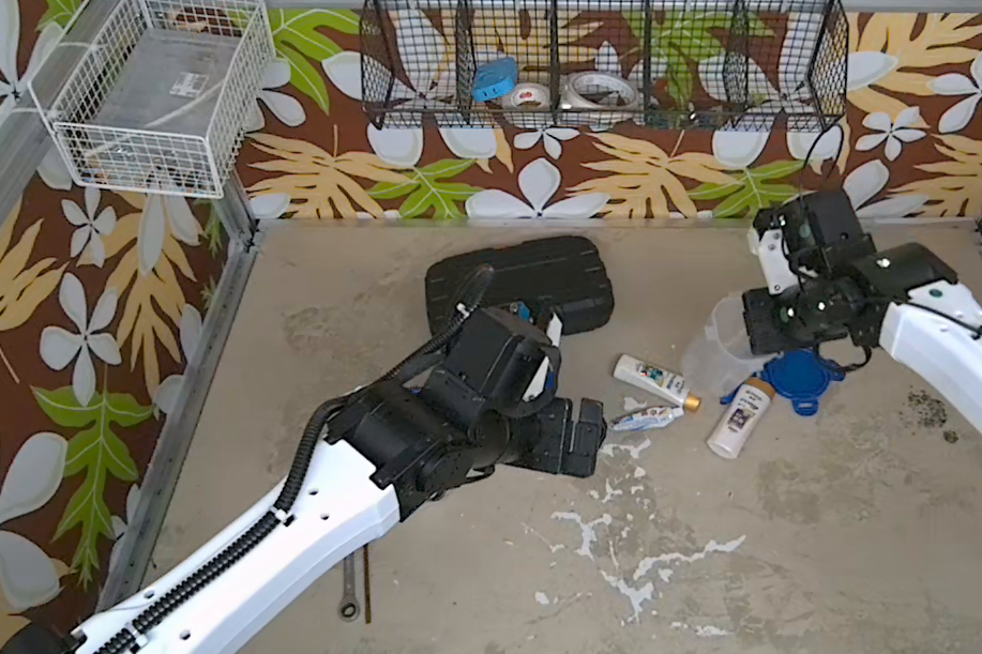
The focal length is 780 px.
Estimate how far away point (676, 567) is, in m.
0.894
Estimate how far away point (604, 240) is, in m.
1.219
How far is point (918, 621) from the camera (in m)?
0.860
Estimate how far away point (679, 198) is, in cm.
123.5
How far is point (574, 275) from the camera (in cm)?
110.2
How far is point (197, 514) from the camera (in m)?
0.938
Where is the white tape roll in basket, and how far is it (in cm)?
(594, 85), 100.3 cm
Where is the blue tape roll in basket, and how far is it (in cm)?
(495, 78), 97.5 cm
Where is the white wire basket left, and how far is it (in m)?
(159, 89), 0.871 m
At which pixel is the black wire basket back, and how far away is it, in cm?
(704, 43), 99.0 cm
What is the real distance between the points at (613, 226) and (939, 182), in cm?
50.9
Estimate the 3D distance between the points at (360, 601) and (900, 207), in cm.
97.5
